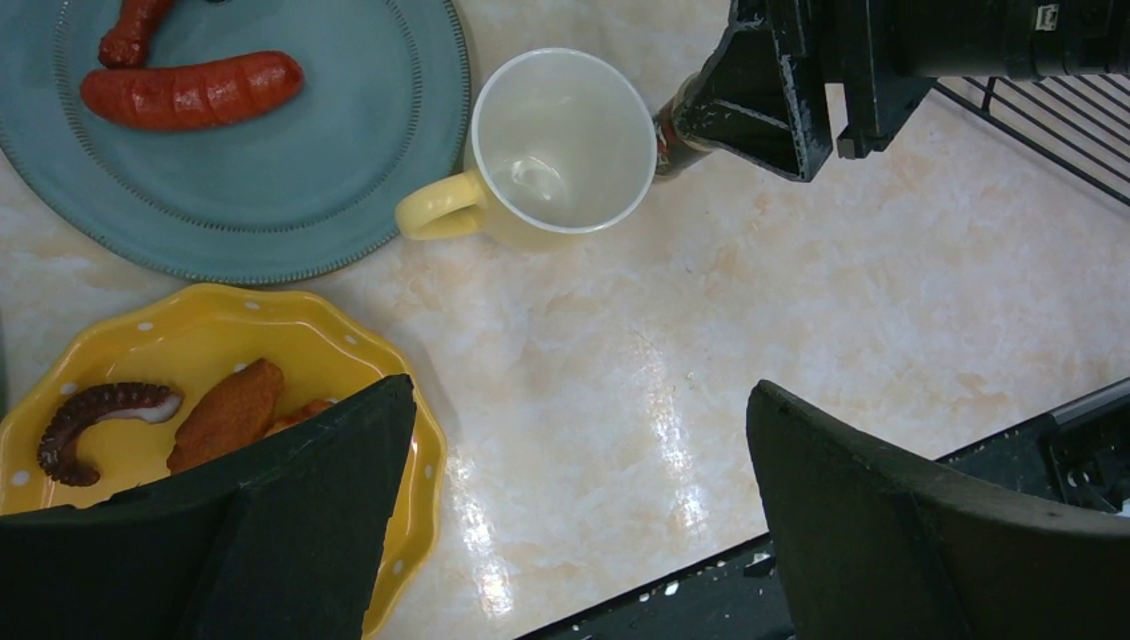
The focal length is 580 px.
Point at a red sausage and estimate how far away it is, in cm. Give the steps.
Location: (197, 96)
Edge pixels: (189, 66), (196, 128)
Span in pixels = sqrt((196 - 189)**2 + (128 - 66)**2) = 62 px
Actual span ~ 2.8 cm
Distance from the camera = focal length * actual span / span in pixels = 580 * 2.8 / 62 = 26.2 cm
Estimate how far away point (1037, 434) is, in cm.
43.7
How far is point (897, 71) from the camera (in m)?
0.189
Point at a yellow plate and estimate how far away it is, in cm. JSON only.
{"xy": [177, 343], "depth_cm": 28.0}
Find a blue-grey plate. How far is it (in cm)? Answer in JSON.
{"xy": [252, 203], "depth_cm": 29.2}
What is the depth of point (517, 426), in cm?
33.4
